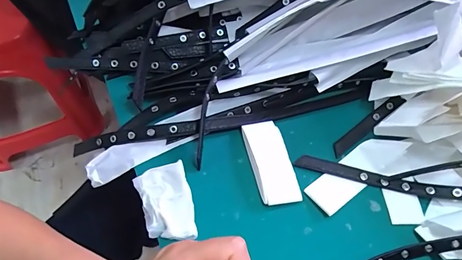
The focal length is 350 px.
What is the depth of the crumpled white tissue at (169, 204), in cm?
44.4
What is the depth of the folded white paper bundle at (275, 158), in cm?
47.7
